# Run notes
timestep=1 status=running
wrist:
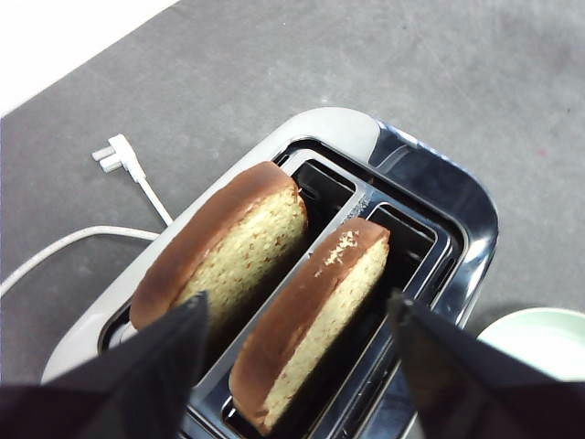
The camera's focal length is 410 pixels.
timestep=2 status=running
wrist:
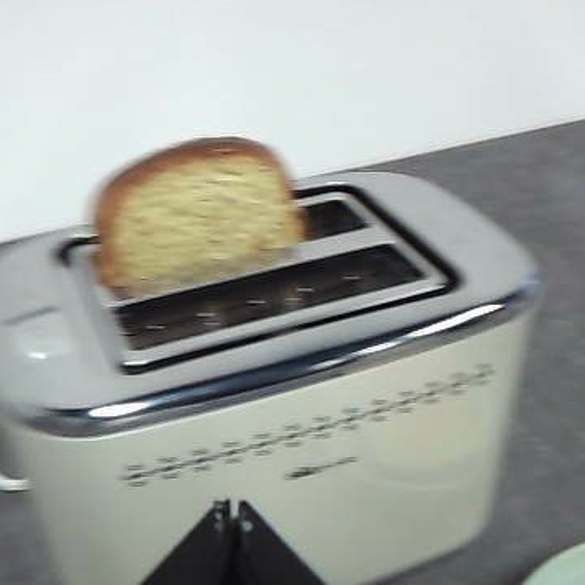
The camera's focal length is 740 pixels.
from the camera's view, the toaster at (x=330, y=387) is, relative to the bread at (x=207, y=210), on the right.
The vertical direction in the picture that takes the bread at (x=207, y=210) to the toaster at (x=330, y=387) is down.
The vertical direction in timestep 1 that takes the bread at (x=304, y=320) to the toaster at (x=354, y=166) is up.
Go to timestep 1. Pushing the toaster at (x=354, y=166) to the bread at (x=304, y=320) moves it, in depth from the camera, closer
